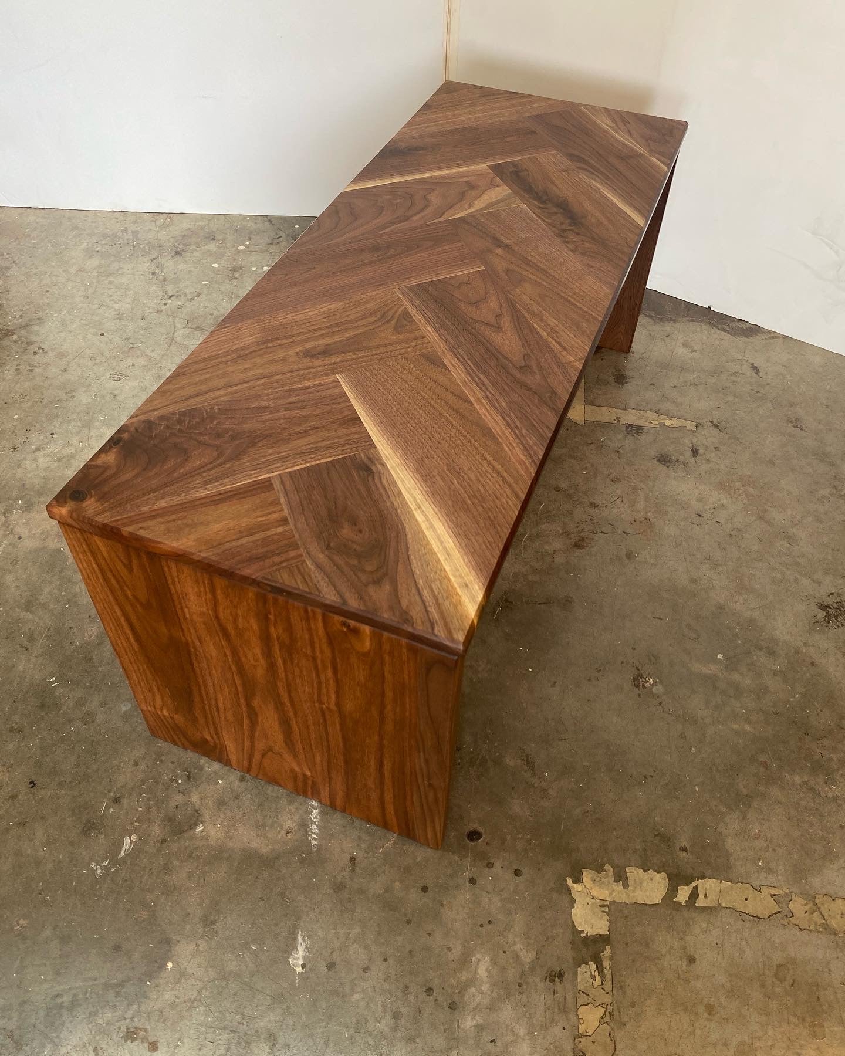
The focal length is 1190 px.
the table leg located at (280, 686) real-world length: 0.52 m
